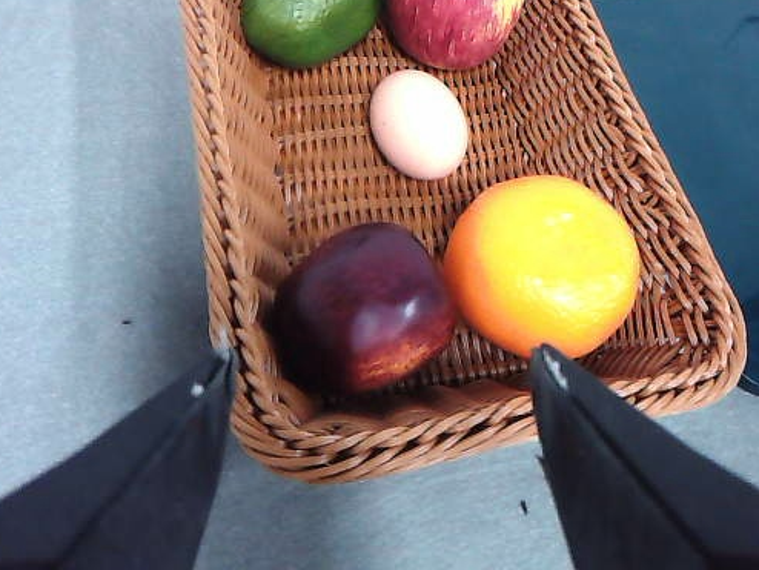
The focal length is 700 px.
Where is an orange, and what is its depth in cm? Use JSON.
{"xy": [543, 258], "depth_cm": 26.4}
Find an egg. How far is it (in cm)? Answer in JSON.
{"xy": [420, 128], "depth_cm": 31.8}
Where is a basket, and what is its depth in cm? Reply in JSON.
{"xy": [294, 171], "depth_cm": 33.7}
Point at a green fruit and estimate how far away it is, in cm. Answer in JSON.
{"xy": [311, 8], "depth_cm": 33.0}
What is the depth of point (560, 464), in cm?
11.0
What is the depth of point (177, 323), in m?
0.303
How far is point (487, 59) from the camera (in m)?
0.367
